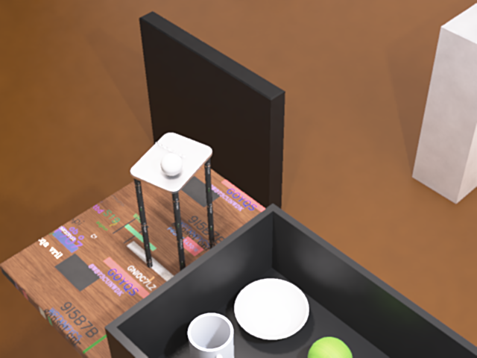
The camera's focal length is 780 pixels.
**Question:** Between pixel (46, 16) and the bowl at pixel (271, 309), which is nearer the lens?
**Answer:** the bowl at pixel (271, 309)

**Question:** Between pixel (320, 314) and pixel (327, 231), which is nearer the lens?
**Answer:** pixel (320, 314)

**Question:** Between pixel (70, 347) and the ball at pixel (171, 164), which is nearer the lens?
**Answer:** the ball at pixel (171, 164)

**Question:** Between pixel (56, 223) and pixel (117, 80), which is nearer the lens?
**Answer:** pixel (56, 223)

